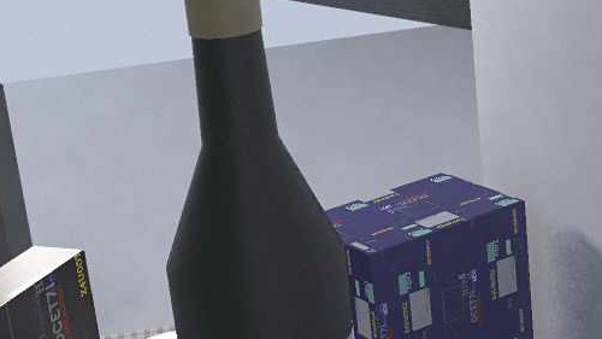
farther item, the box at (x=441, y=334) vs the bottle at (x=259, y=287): the box
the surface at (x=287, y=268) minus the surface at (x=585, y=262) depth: -14 centimeters
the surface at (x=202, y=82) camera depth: 59 centimeters
